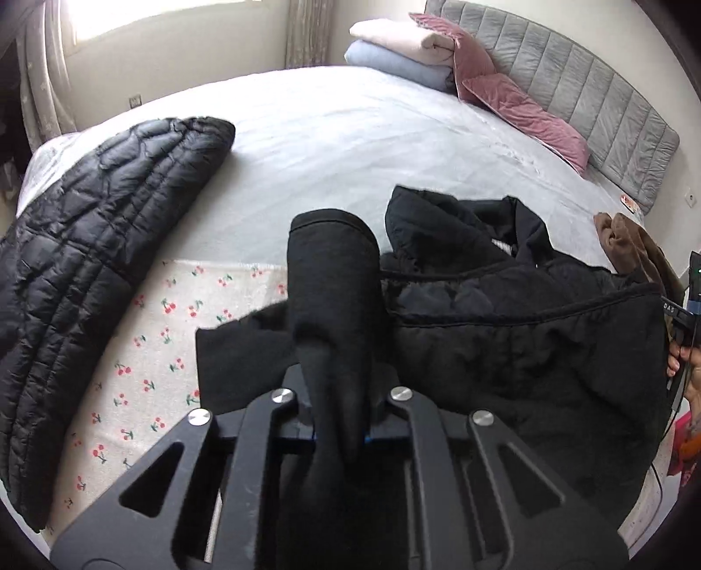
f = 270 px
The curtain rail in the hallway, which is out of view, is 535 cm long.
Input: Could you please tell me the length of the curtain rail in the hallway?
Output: The curtain rail in the hallway is 535 cm long.
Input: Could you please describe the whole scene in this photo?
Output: The photo shows a bedroom with a bed covered in pale bedding, pink pillows and folded items near a grey padded headboard. Black clothing, including a quilted piece on the left, lies on the bed and over a white cloth with a red cherry print. Dark gripper jaws reach in from the bottom and hold some black fabric, and part of a hand is visible at the right edge.
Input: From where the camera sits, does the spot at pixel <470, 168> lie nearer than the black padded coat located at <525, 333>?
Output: No
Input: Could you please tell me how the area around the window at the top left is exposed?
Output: Very bright and overexposed
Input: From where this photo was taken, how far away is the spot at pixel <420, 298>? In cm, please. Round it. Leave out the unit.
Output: 20
